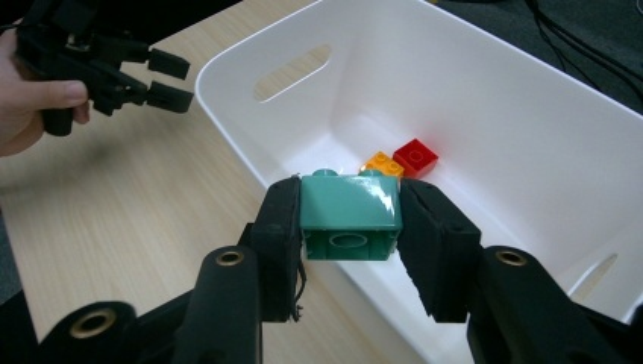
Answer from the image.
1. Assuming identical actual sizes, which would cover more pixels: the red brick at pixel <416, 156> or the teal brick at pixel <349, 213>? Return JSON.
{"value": "the teal brick"}
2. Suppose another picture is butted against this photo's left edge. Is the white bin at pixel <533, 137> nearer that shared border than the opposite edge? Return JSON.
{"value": "no"}
